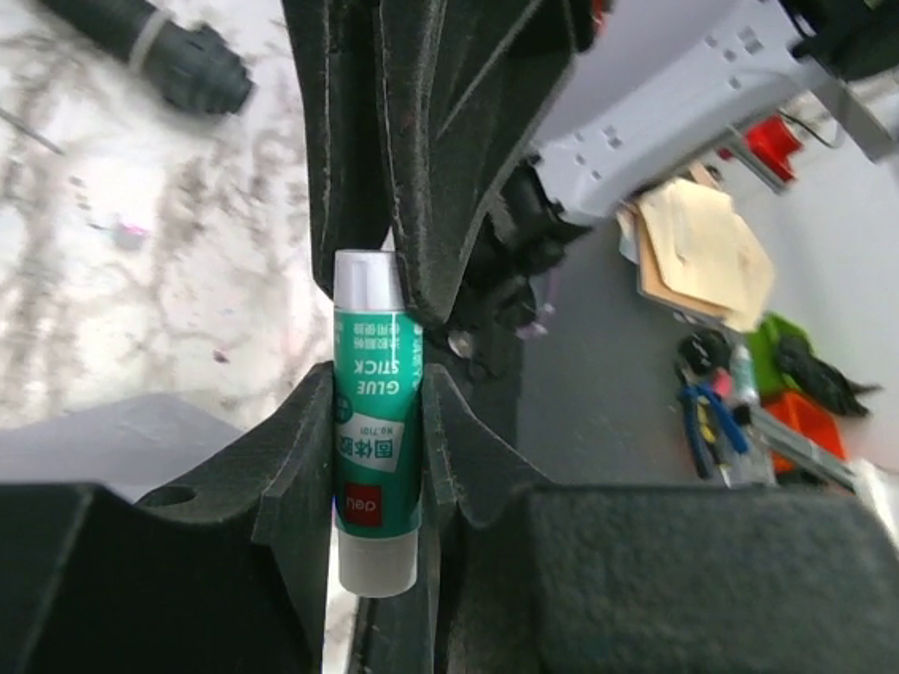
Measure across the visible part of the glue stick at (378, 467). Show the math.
Physical span: about 7.2 cm
Edges: (378, 251), (378, 596)
Span in the image = 596 - 251 = 345 px
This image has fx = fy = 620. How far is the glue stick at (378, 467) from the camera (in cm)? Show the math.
Depth = focal length * physical span / span in the image = 620 * 7.2 / 345 = 12.9 cm
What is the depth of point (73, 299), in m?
0.393
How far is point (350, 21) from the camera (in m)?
0.123
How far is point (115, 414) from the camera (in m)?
0.364
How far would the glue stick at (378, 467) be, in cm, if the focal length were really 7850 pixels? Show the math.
Depth = focal length * physical span / span in the image = 7850 * 7.2 / 345 = 163.8 cm
